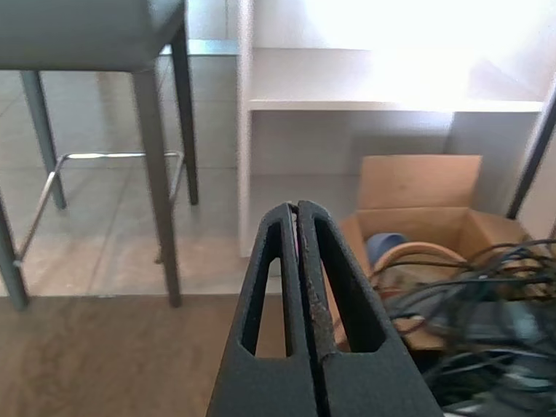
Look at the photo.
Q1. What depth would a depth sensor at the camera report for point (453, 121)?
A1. Approx. 49.5 in.

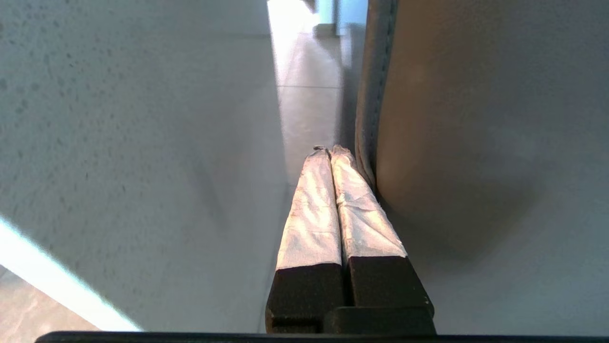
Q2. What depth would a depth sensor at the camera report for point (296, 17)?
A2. Approx. 66.9 in.

